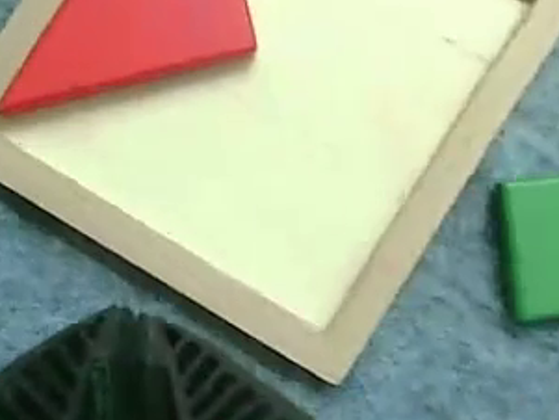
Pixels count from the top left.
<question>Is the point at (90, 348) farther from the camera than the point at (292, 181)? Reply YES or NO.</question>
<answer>NO.</answer>
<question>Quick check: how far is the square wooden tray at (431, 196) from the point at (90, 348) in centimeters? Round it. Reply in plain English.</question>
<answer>~12 centimeters</answer>
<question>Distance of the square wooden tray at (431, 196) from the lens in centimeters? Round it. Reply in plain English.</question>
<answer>Roughly 22 centimeters.</answer>
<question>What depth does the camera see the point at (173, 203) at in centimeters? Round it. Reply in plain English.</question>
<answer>The depth is 22 centimeters.</answer>
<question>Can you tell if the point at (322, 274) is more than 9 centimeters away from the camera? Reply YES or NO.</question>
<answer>YES.</answer>
